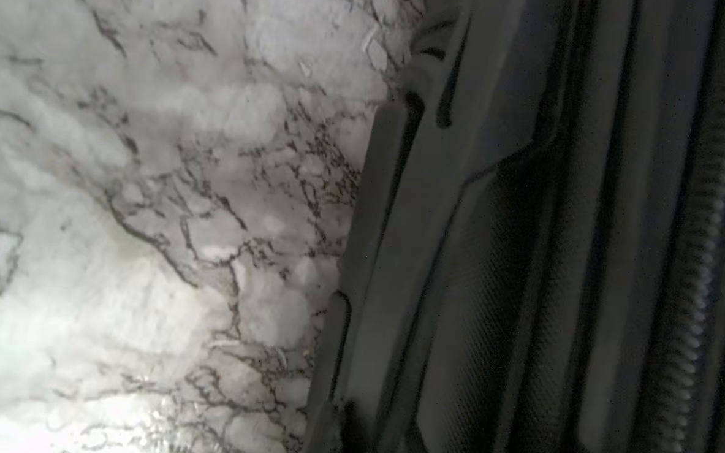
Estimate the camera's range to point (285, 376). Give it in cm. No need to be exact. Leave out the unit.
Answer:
16
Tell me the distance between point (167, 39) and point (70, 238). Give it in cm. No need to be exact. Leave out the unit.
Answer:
6
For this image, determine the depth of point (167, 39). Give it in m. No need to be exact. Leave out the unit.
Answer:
0.11
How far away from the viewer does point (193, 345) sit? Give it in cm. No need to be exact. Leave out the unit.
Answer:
14
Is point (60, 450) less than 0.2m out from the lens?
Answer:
yes
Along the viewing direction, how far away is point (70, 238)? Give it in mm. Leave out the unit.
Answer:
111
